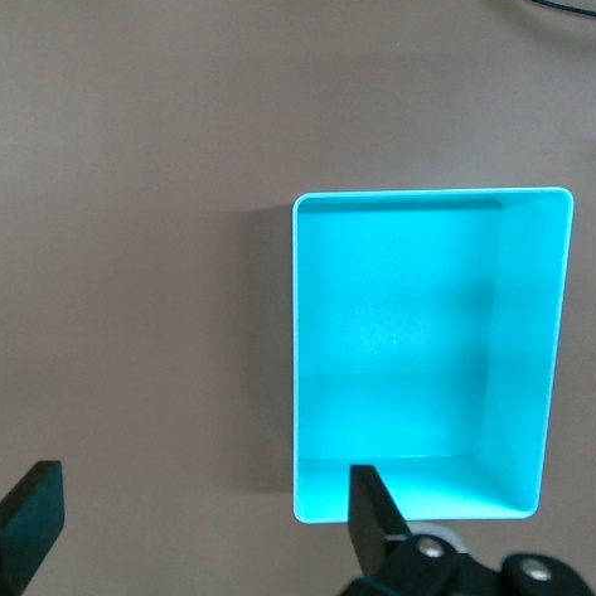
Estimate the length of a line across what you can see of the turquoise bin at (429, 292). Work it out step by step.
Real size ≈ 25.2 cm
Edge pixels: (294, 355), (555, 354)
Size in the image = √((555 - 294)² + (355 - 354)²) = 261 px
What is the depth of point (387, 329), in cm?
54.0
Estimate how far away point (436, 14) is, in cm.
47.2
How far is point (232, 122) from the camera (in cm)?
49.5
